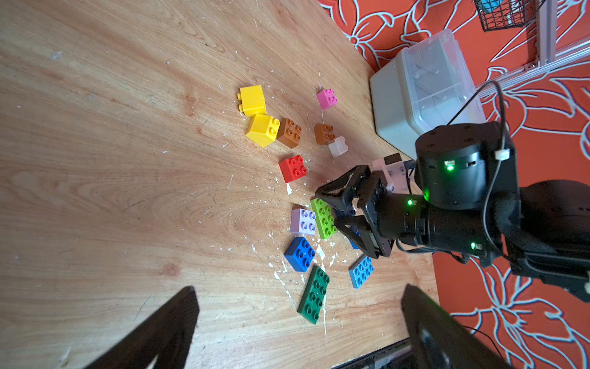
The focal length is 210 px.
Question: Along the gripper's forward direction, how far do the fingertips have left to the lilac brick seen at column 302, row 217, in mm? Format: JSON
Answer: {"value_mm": 187}

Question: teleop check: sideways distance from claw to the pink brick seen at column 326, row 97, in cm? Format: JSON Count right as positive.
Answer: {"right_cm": 5.9}

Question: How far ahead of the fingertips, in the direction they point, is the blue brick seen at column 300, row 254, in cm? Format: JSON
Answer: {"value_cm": 14.7}

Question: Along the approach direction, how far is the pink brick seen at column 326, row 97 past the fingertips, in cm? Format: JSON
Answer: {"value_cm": 37.8}

